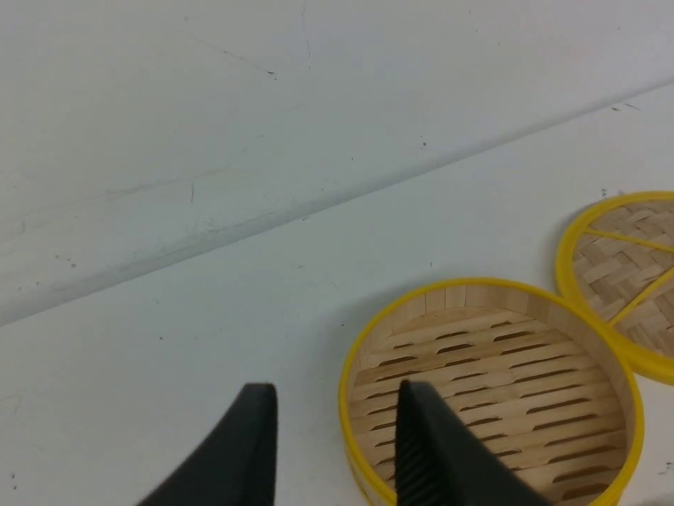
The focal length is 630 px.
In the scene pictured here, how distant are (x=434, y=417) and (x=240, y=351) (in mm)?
546

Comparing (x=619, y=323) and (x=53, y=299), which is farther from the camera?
(x=53, y=299)

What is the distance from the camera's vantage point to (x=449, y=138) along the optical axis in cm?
77.2

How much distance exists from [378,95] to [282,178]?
0.140 m

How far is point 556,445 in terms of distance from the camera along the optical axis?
496 millimetres

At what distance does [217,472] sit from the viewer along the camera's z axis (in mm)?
83

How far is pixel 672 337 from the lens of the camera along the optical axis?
560mm

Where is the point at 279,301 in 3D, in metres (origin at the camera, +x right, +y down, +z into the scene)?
(-0.060, 0.052, 0.666)

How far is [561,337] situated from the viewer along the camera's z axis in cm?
55.9

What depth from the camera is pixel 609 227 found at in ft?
2.126

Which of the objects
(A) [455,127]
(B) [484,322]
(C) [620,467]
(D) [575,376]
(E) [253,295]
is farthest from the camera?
(A) [455,127]

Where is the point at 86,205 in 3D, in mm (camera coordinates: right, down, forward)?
(-261, -50, 654)

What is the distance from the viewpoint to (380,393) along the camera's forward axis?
1.782 feet

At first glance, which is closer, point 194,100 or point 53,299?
point 194,100

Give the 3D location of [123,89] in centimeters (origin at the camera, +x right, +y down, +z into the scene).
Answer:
(-19.7, -15.1, 58.1)

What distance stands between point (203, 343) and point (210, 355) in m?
0.018

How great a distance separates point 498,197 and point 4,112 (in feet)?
1.686

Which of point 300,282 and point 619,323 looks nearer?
point 619,323

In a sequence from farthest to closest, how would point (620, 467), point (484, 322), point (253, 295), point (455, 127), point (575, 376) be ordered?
point (455, 127) > point (253, 295) > point (484, 322) > point (575, 376) > point (620, 467)

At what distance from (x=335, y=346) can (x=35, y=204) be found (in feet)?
1.096

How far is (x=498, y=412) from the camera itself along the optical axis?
0.520 meters

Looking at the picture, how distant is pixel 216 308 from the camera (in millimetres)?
671

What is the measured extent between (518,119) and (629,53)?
147 mm
